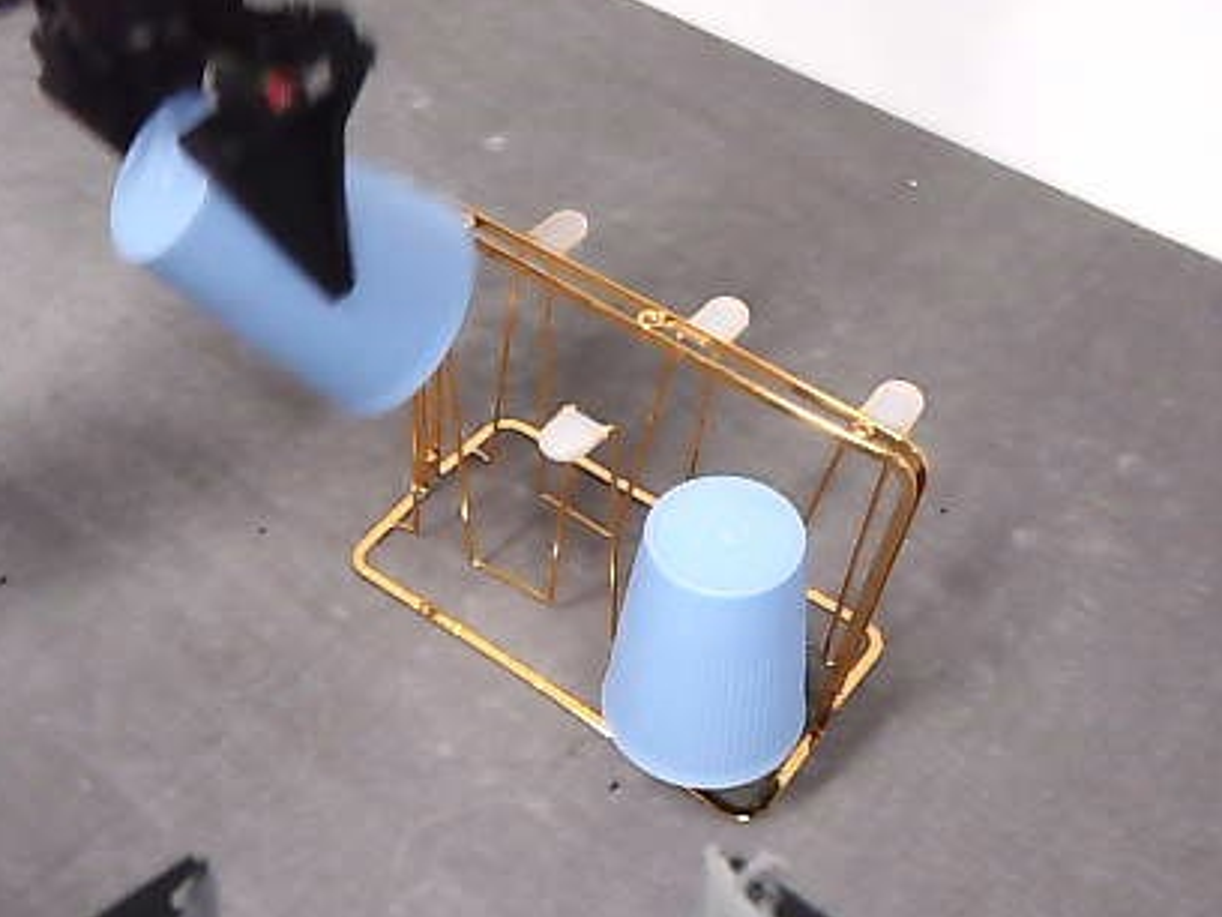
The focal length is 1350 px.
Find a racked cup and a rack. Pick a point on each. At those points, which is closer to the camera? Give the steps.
Racked cup: at (708, 639), depth: about 46.4 cm
Rack: at (462, 591), depth: about 63.2 cm
Comparison: 46.4 < 63.2
Closer: racked cup
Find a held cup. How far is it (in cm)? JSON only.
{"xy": [372, 322], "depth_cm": 47.4}
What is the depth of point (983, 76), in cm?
82.3
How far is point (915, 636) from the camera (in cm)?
62.3
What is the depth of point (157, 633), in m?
0.611
